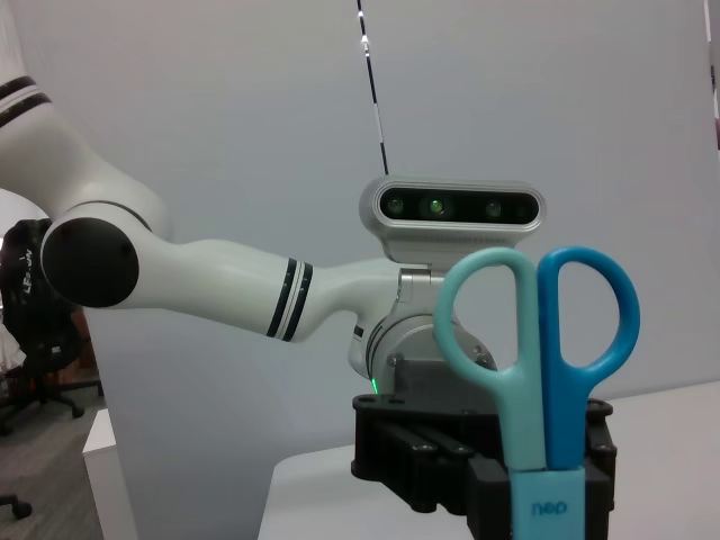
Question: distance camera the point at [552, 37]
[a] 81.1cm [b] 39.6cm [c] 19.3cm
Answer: a

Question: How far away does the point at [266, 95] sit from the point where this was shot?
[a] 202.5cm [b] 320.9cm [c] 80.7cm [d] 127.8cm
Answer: c

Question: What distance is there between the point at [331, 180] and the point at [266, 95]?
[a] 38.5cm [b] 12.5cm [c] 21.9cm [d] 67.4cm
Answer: b

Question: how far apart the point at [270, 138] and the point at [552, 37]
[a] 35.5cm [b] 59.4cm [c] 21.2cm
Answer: a

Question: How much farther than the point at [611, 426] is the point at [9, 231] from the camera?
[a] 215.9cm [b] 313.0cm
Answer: a

